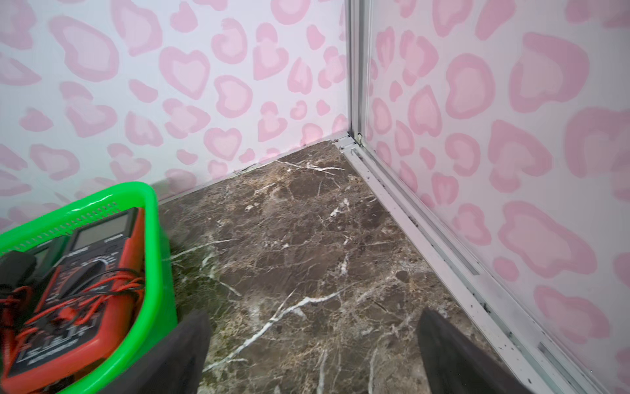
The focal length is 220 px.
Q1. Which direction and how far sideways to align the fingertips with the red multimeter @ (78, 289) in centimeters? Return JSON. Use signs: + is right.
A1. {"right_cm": -23.7}

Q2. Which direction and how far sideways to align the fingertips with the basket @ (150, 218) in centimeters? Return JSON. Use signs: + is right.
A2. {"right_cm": -21.2}

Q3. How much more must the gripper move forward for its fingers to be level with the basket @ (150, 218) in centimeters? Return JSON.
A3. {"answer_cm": 18.0}

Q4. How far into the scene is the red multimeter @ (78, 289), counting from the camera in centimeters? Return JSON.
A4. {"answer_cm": 22.1}

